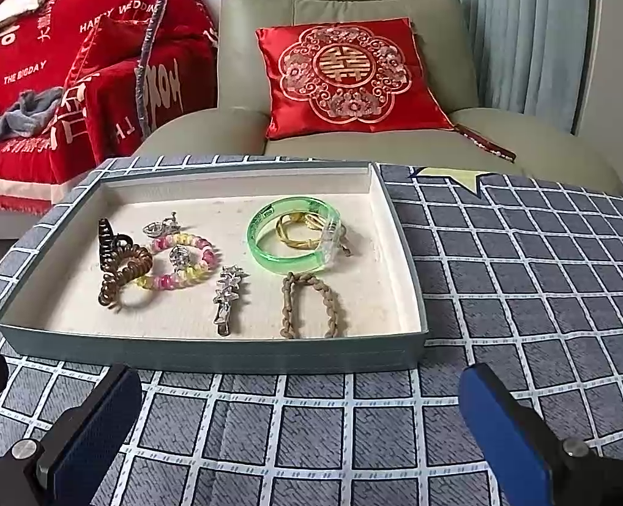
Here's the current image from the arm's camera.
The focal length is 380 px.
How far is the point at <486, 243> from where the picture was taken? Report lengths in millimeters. about 313 millimeters
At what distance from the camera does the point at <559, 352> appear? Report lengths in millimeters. about 216 millimeters
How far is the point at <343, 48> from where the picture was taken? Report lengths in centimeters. about 80.9 centimeters
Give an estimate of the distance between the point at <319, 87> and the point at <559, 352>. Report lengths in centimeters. about 73.2 centimeters
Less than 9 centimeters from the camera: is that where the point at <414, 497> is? no
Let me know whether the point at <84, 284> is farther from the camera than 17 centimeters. yes
